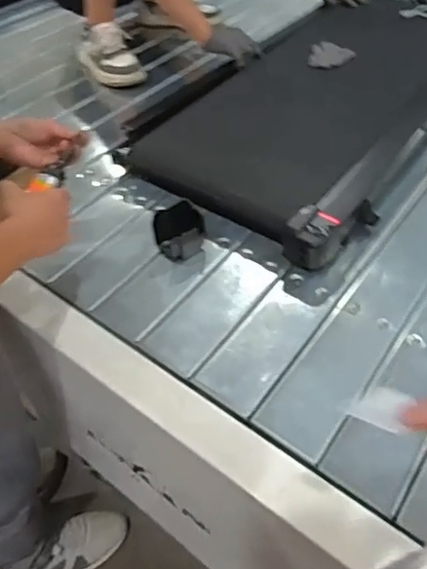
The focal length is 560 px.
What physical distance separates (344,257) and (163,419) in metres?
0.385

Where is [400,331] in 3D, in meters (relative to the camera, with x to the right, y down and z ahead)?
(0.272, 0.065, 0.809)

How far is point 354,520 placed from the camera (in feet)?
2.149

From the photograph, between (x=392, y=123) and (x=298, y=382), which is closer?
(x=298, y=382)

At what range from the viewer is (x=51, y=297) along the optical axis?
91.2cm

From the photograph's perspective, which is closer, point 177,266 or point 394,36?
point 177,266

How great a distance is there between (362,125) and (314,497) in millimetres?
765

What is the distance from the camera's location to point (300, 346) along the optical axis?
0.800 metres

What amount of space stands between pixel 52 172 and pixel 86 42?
755 millimetres

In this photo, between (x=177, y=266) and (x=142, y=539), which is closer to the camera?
(x=177, y=266)

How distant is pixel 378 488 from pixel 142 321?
40.2 cm

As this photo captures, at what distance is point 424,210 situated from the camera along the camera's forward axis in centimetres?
96.6

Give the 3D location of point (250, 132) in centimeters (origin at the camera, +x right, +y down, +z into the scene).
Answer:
(8.0, -33.2, 117.3)

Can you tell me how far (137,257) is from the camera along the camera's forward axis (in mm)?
971

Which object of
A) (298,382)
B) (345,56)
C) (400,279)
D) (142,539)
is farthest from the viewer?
(142,539)

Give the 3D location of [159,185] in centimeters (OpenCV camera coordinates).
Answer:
(-10.6, -20.1, 110.6)

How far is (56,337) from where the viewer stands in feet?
2.822

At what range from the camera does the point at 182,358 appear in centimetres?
82.6

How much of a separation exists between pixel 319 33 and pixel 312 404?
0.992 m

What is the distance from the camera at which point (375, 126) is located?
3.685 feet

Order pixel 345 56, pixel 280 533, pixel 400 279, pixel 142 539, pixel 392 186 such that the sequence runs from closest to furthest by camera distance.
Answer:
pixel 280 533 < pixel 400 279 < pixel 392 186 < pixel 345 56 < pixel 142 539

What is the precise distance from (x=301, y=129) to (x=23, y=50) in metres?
0.975

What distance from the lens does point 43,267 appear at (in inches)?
43.45
